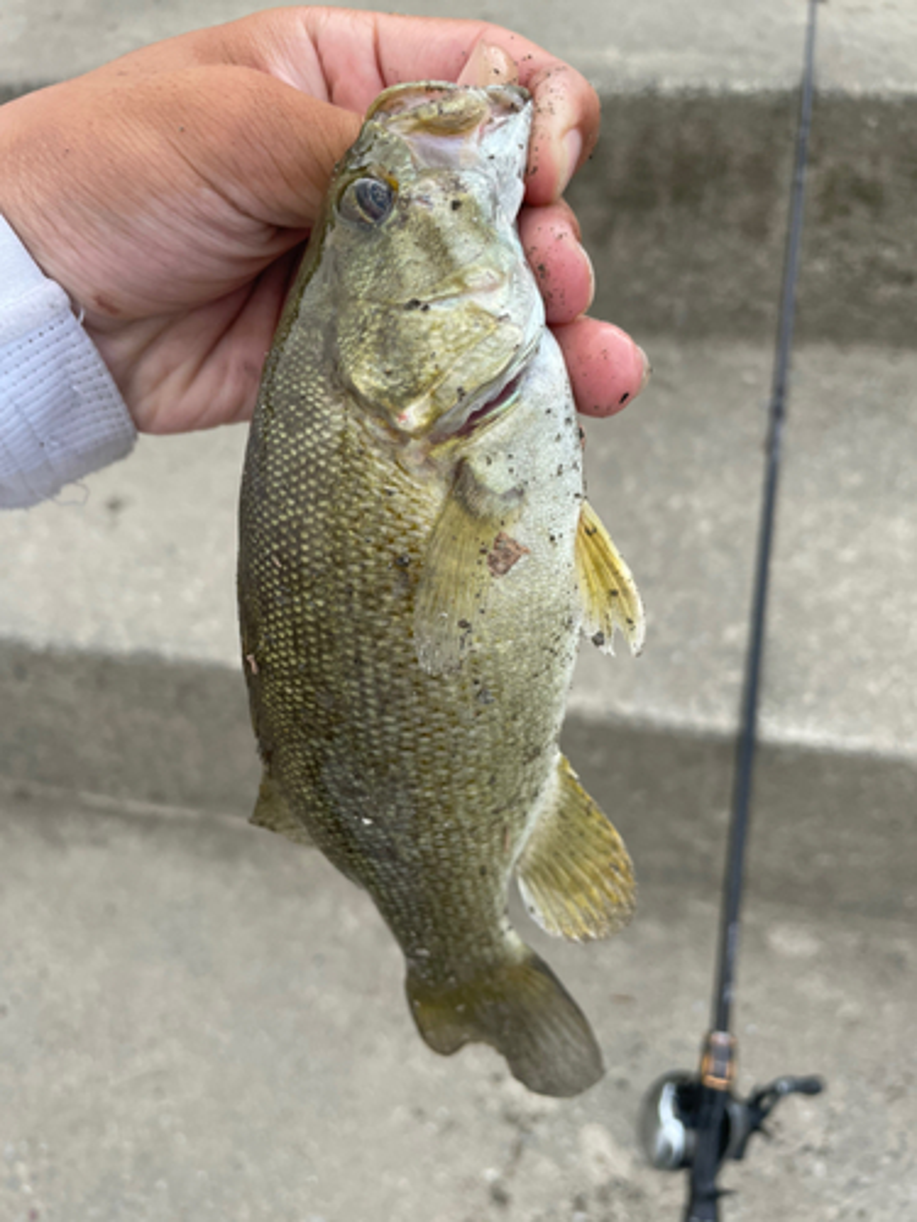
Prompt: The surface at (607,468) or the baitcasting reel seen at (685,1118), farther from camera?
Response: surface at (607,468)

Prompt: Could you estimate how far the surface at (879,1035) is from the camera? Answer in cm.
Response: 65.3

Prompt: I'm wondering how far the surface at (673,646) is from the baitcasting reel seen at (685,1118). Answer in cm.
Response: 25.5

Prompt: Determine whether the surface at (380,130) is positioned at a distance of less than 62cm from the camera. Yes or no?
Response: yes

